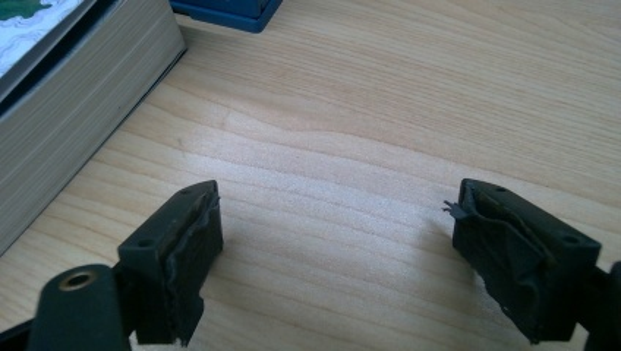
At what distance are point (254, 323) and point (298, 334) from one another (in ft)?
0.04

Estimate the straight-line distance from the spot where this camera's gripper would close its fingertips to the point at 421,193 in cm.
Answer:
3.1

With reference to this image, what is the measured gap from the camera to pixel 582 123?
13.0cm

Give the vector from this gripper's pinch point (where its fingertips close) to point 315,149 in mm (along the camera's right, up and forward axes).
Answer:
(-7, 16, 10)

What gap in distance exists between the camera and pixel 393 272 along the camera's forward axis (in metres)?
0.10

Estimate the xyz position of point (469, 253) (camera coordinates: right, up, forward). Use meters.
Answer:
(0.043, -0.021, 0.086)

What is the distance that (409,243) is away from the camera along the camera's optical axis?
4.13 inches

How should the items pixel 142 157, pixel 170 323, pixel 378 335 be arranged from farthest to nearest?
pixel 142 157 → pixel 378 335 → pixel 170 323

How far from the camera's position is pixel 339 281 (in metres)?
0.10

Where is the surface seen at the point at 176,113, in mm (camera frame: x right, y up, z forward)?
(-55, 26, 131)

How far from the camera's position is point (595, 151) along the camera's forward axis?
0.12m

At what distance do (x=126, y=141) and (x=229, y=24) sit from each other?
0.253 ft

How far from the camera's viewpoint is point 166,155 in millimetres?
121

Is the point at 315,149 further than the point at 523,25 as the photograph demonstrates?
No

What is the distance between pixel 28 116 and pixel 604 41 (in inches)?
9.39

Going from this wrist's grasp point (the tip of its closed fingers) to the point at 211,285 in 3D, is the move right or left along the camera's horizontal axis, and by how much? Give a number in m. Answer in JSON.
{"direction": "left", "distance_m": 0.039}

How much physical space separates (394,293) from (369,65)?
100 millimetres

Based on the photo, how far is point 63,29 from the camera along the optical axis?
0.09 metres

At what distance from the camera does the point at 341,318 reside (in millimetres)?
94

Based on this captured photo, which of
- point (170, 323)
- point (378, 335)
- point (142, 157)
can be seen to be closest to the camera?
point (170, 323)

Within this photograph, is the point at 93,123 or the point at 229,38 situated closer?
the point at 93,123

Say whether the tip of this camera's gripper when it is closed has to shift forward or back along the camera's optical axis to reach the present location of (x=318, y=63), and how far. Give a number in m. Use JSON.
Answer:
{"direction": "forward", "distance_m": 0.034}

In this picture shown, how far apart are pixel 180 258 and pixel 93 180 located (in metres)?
0.08

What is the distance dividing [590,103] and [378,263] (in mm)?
120

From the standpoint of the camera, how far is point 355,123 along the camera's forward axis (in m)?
0.13

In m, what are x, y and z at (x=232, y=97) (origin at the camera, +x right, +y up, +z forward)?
(-0.033, 0.033, 0.136)

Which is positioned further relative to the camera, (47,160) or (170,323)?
(47,160)
